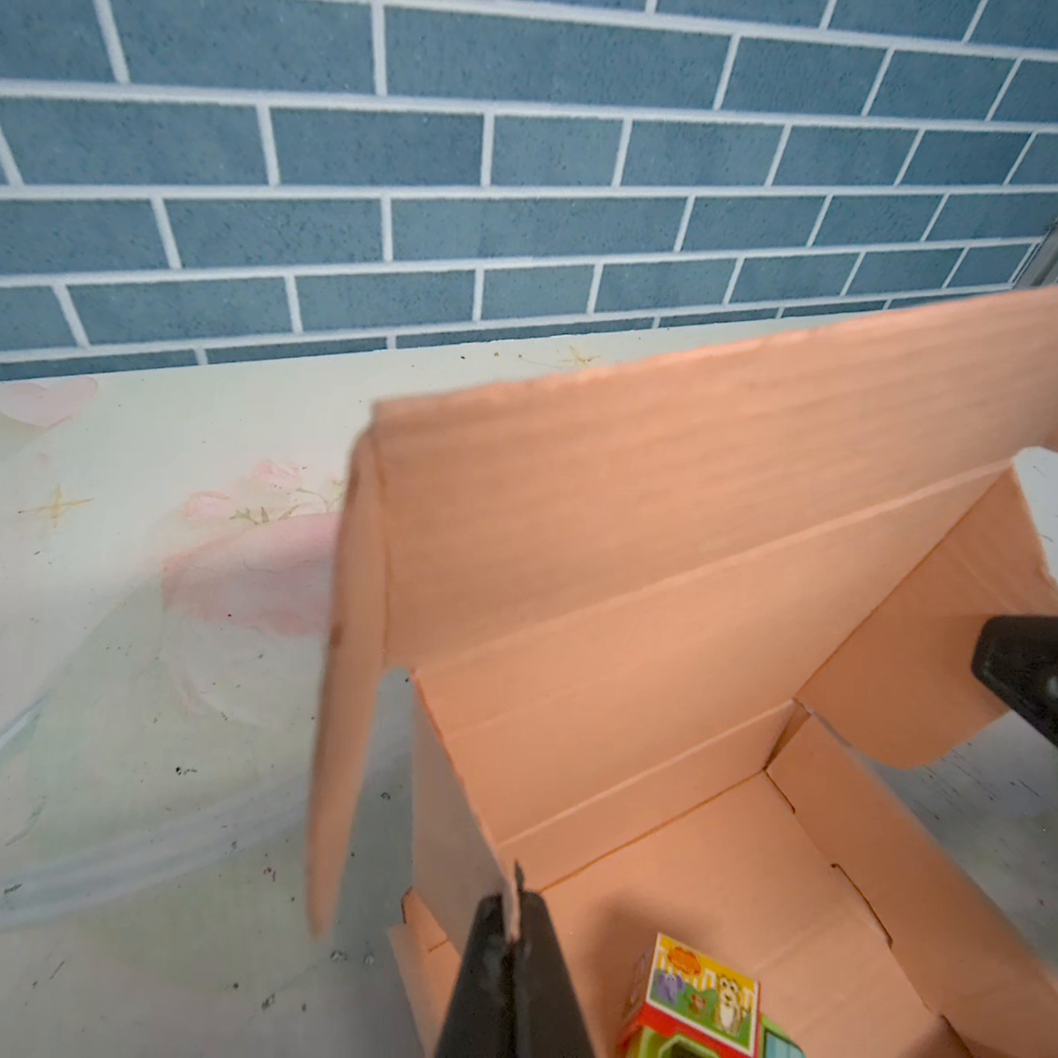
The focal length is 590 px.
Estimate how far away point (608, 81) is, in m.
0.362
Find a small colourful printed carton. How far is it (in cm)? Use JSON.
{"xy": [700, 999], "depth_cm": 15.6}
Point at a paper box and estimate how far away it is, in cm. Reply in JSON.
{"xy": [645, 642], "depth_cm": 11.9}
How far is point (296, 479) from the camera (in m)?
0.323
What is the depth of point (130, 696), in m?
0.234
